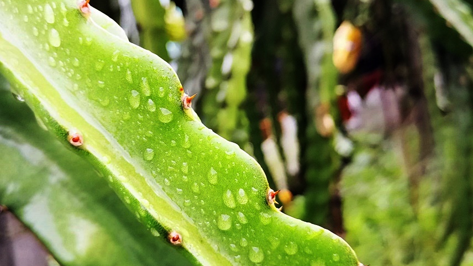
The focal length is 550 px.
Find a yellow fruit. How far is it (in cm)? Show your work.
Location: (346, 47)
Endpoints: (344, 73), (349, 21)
Size in pixels = sqrt((349 - 344)**2 + (73 - 21)**2) = 52 px
Real size ~ 5.0 cm
Depth = focal length * real size / size in pixels = 550 * 5.0 / 52 = 52.9 cm
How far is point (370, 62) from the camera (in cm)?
58.9
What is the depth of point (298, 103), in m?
0.374
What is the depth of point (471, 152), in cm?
35.2
